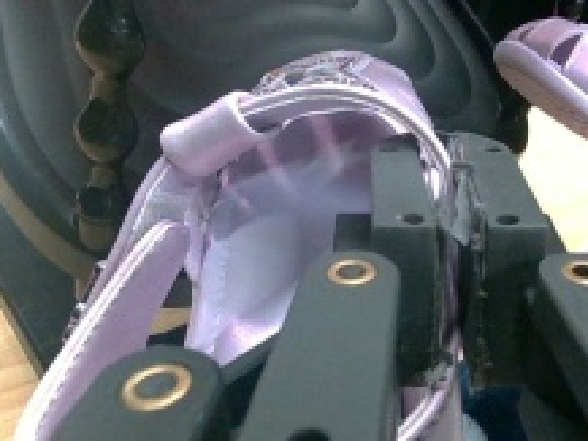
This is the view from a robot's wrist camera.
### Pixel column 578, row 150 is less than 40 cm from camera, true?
no

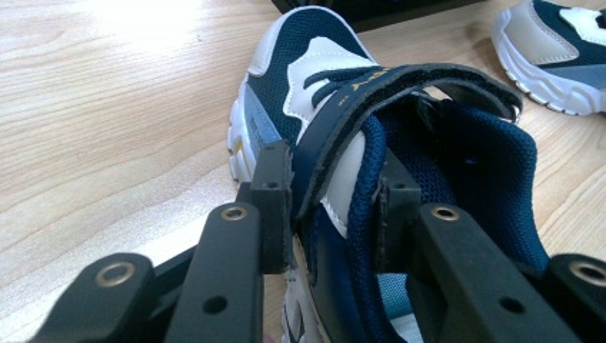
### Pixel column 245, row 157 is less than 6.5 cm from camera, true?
no

